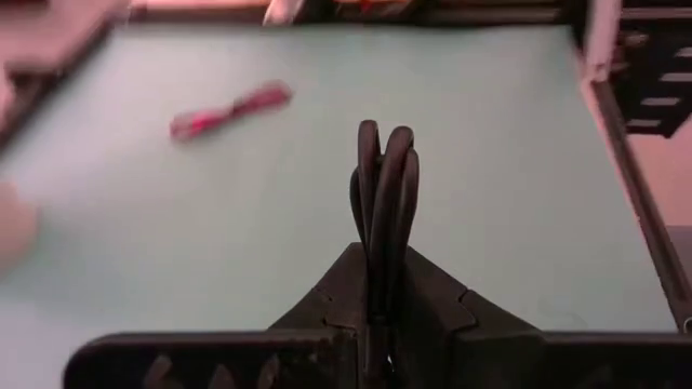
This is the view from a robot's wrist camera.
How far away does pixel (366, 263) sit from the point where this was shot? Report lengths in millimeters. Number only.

91

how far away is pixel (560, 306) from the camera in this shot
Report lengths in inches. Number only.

12.0

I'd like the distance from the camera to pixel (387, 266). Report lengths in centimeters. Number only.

9.4

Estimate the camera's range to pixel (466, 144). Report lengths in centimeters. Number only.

43.1

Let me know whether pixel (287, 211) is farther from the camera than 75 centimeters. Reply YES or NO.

NO

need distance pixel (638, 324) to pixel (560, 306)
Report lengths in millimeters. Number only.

59

